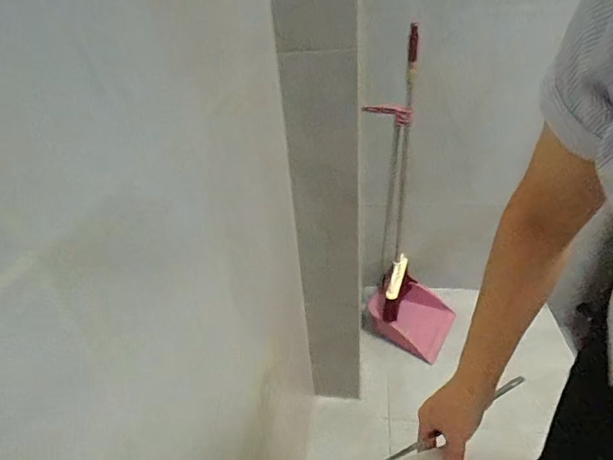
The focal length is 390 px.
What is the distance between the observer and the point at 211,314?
0.994 meters

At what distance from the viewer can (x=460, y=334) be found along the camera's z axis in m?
1.320

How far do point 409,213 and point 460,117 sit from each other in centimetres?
33.2

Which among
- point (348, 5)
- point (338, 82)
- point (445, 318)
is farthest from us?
point (445, 318)

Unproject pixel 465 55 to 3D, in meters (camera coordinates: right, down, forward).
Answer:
(0.409, -0.449, 1.005)

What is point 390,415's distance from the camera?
3.878ft

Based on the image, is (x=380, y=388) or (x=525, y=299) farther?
(x=380, y=388)

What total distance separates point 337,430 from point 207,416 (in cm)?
38.1

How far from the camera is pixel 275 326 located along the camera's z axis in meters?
1.092

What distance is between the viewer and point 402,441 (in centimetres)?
113.6

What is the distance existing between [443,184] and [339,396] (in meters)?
0.734

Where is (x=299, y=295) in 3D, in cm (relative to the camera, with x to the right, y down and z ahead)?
(-1.9, 17.9, 107.1)

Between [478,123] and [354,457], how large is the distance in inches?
40.45

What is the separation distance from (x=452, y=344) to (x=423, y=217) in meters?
0.433

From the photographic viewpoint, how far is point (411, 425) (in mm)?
1164

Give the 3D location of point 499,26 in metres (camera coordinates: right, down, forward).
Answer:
(0.495, -0.521, 1.003)

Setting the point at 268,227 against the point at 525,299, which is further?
the point at 268,227

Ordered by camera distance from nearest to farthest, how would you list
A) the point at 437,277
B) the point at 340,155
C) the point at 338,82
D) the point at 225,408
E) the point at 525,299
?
the point at 525,299 → the point at 338,82 → the point at 340,155 → the point at 225,408 → the point at 437,277

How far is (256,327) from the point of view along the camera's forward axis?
3.493 ft

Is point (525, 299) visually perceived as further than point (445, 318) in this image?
No

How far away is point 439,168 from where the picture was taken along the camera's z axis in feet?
3.977

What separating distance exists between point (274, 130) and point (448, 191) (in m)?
0.781

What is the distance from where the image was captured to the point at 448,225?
136.0cm
